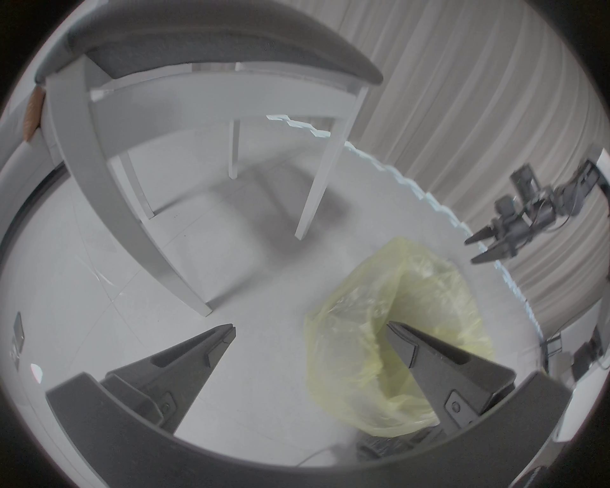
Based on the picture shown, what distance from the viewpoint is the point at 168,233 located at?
1.284 ft

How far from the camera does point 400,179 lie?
1.088 metres

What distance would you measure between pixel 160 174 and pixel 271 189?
1.571 feet

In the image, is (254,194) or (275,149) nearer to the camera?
(254,194)

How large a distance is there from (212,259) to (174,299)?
139 mm

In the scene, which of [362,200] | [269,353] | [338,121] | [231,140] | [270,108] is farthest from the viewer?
[362,200]

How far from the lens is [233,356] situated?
11.35 inches

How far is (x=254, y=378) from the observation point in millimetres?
274

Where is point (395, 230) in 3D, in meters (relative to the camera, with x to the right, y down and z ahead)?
(0.410, -0.066, 0.694)

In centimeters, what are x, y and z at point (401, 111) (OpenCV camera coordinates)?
(62.4, -87.0, 79.3)

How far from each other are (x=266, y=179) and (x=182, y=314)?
1.802 ft

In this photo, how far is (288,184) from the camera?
656mm

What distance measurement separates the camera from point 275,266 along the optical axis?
1.433 feet

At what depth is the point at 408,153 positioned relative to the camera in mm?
969

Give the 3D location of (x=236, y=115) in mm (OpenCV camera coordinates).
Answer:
(-57, -106, 106)

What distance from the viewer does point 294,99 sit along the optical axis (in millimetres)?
133

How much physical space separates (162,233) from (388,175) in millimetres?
1305

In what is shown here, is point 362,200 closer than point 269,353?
No

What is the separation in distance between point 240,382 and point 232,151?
66.1 cm

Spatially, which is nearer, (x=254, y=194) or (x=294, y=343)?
(x=294, y=343)

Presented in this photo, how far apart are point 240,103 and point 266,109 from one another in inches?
1.16

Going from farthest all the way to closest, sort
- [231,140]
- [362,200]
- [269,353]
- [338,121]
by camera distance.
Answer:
1. [362,200]
2. [231,140]
3. [269,353]
4. [338,121]

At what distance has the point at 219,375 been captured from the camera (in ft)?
0.845
